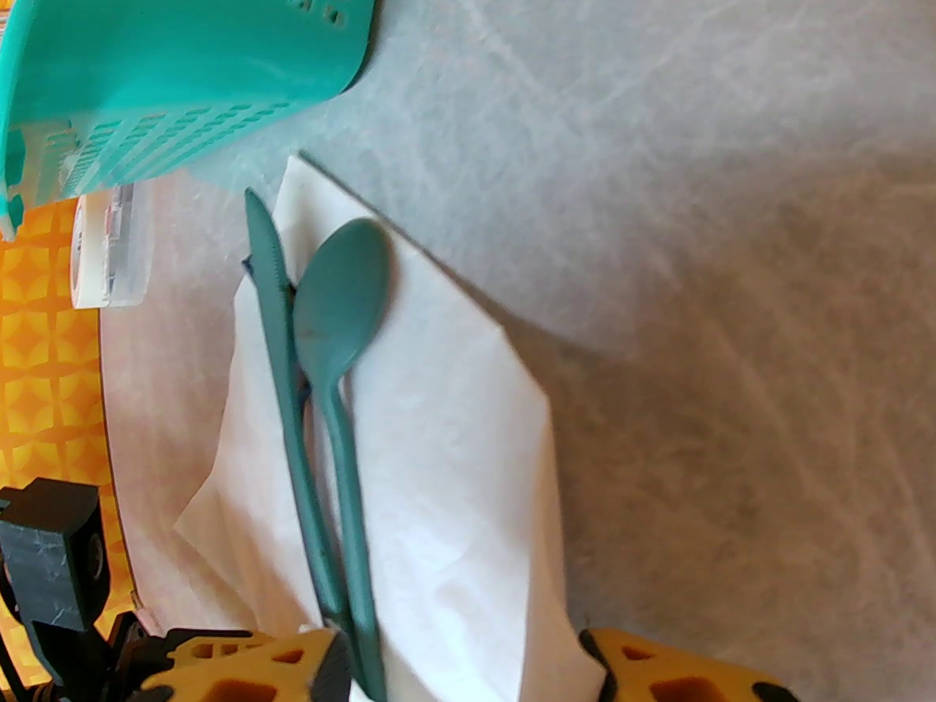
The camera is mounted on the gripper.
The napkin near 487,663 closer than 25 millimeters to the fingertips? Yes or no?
no

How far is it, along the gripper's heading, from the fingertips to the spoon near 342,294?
2.9 inches forward.

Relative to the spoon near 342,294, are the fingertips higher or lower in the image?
Lower.

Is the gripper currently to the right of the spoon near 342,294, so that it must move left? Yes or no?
yes

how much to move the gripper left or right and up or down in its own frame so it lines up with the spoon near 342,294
1.2 inches left, then 1.6 inches up.

